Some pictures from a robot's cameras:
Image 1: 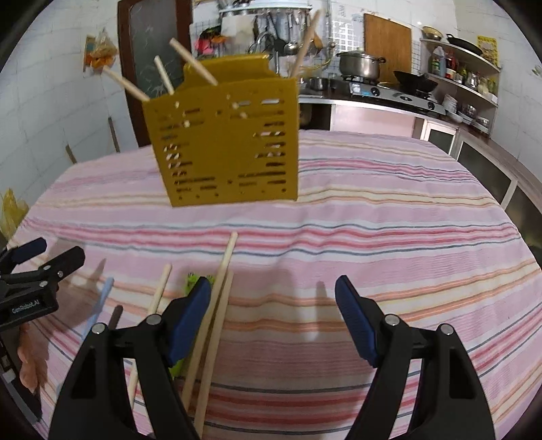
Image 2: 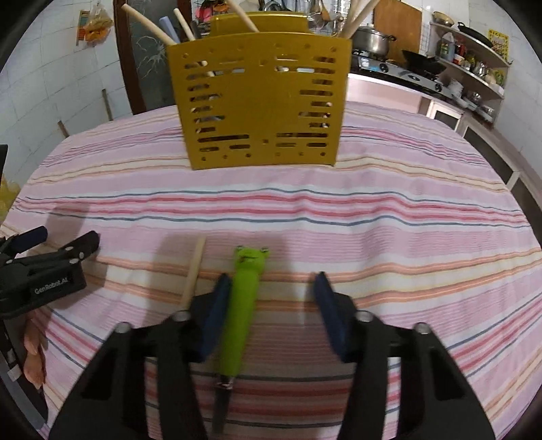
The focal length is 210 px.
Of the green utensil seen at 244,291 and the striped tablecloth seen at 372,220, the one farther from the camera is the striped tablecloth.
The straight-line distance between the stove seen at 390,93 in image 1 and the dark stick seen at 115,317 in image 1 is 129.6 cm.
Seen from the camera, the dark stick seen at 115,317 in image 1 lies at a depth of 12.5 cm.
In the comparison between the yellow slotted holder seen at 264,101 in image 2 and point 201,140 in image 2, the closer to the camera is the yellow slotted holder seen at 264,101 in image 2.
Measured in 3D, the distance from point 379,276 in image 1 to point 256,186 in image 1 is 15.0 cm.
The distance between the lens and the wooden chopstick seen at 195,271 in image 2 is 12.7 cm.
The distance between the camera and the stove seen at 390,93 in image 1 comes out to 83.1 cm.
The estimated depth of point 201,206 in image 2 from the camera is 16.6 cm.
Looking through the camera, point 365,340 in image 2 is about 6.1 cm away.
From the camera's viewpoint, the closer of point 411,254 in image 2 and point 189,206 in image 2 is point 411,254 in image 2.
